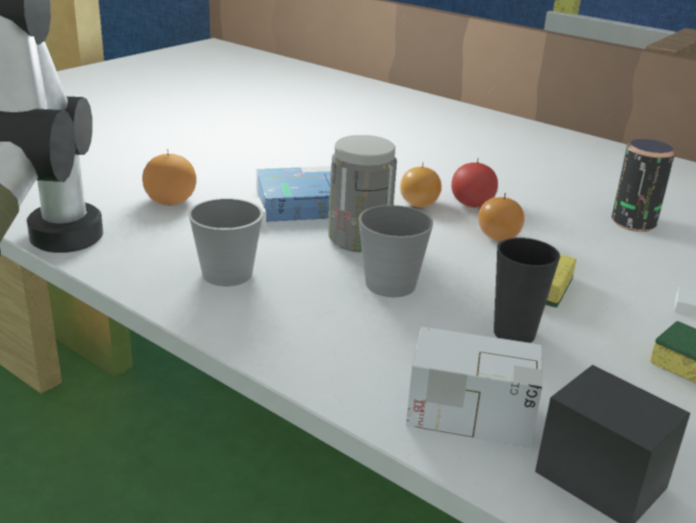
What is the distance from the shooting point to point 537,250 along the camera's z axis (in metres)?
0.908

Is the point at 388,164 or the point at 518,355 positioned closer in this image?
the point at 518,355

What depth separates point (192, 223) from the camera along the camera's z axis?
95.8cm

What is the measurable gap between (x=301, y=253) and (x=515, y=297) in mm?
319

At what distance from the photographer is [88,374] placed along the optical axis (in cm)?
236.6

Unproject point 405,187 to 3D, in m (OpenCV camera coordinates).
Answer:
(0.085, -0.110, 1.199)

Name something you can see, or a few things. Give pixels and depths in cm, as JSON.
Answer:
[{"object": "cup", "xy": [522, 287], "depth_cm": 86.6}, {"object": "box", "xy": [294, 192], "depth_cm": 116.1}, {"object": "jar", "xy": [359, 184], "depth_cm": 103.5}]

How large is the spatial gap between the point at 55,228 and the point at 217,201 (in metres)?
0.214

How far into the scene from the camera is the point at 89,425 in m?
2.174

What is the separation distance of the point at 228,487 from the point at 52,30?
1195 millimetres

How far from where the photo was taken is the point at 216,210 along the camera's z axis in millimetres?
1017

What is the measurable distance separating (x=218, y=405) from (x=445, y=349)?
160.3 cm

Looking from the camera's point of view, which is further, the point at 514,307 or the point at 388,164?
the point at 388,164

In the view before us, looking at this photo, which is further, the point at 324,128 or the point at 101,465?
the point at 101,465

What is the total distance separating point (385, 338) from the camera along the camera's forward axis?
0.909m

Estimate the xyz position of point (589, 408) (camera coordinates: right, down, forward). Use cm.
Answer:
(20.2, 12.3, 67.9)

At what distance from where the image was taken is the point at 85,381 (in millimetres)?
2337

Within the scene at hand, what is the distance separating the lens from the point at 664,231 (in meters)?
1.192
